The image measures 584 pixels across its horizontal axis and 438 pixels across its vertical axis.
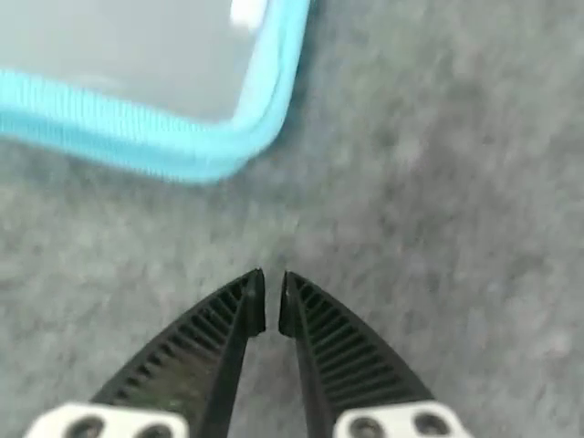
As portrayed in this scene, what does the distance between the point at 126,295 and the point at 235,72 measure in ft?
0.276

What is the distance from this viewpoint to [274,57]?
134 mm

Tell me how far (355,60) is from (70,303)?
0.128 meters

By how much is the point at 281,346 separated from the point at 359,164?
2.70 inches

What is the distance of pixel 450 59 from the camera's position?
0.160 m

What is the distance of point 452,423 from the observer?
74 millimetres

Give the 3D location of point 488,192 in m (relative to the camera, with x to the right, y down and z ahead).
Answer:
(0.075, -0.008, 0.156)

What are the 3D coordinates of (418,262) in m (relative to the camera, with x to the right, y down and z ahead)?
(0.047, 0.017, 0.148)

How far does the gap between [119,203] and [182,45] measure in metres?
0.059

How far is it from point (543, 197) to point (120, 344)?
16.0 centimetres

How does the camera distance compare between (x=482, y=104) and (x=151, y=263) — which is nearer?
(x=151, y=263)

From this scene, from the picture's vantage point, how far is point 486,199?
0.510 feet

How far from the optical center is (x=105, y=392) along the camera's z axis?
8.2cm

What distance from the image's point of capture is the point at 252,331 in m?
0.119

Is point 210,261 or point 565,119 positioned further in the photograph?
point 565,119

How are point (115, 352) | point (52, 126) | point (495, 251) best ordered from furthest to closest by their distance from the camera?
point (495, 251)
point (115, 352)
point (52, 126)

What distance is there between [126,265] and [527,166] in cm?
15.1

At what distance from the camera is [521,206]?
157mm

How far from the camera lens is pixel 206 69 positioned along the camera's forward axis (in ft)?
0.477

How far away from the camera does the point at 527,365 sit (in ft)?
0.490

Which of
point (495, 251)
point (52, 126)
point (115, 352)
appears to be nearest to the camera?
point (52, 126)

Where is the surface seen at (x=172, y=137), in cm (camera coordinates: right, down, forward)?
(-3.1, -2.1, 11.1)
